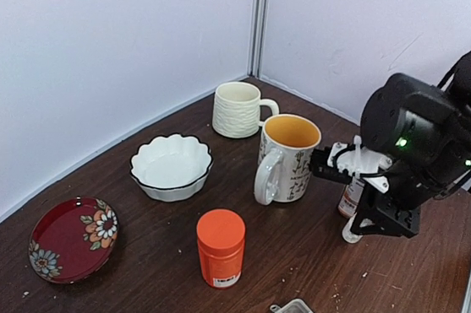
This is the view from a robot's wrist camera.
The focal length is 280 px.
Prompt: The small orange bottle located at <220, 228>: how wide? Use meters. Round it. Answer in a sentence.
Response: The true width of the small orange bottle located at <220, 228> is 0.05 m.

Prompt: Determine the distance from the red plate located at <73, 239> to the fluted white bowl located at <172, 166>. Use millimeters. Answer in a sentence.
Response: The distance separating the red plate located at <73, 239> and the fluted white bowl located at <172, 166> is roughly 211 mm.

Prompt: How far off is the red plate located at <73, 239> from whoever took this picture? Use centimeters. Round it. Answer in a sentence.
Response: From the lens, the red plate located at <73, 239> is about 38 cm away.

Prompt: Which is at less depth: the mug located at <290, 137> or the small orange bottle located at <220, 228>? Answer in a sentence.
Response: For the mug located at <290, 137> versus the small orange bottle located at <220, 228>, closer to the camera is the small orange bottle.

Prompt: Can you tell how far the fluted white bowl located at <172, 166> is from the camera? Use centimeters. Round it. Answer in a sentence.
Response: The estimated depth of the fluted white bowl located at <172, 166> from the camera is 49 cm.

